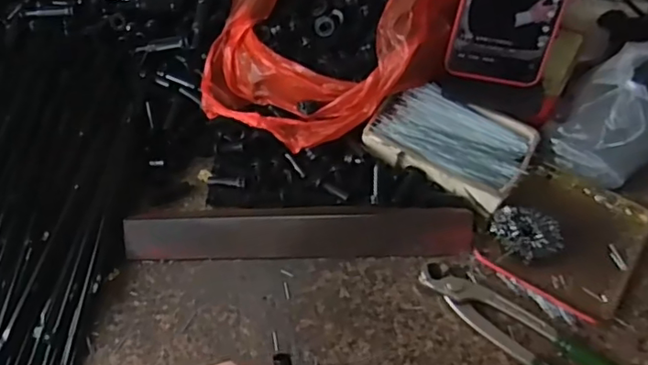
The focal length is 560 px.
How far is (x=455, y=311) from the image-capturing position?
46.7 cm

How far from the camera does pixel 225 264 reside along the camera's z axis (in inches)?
18.75

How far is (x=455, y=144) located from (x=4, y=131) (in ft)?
1.35

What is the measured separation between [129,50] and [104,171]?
0.14 m

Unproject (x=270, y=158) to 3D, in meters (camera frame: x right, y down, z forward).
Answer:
(-0.053, -0.023, 0.526)

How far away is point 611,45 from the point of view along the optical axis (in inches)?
23.62

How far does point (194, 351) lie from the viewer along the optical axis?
430 millimetres

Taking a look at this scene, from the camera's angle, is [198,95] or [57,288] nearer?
[57,288]

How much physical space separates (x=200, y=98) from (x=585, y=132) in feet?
1.09

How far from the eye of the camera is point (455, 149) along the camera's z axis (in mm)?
524

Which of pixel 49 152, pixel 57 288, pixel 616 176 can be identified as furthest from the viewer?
pixel 616 176

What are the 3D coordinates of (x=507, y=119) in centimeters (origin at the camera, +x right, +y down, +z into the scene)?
(15.5, -5.7, 54.6)

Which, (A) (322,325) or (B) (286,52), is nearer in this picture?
(A) (322,325)

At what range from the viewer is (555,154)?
1.820ft

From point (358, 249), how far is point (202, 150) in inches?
6.94

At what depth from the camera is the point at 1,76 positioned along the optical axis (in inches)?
20.04

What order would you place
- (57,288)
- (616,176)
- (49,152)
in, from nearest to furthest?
1. (57,288)
2. (49,152)
3. (616,176)

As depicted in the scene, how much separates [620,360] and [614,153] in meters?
0.17

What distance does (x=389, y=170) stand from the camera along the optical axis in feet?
1.72

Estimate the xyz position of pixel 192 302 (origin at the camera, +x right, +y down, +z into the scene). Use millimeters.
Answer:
(-109, 98, 452)

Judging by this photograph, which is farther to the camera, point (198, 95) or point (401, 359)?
point (198, 95)

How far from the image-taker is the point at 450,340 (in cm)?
45.6

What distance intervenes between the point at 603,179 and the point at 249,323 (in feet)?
1.06
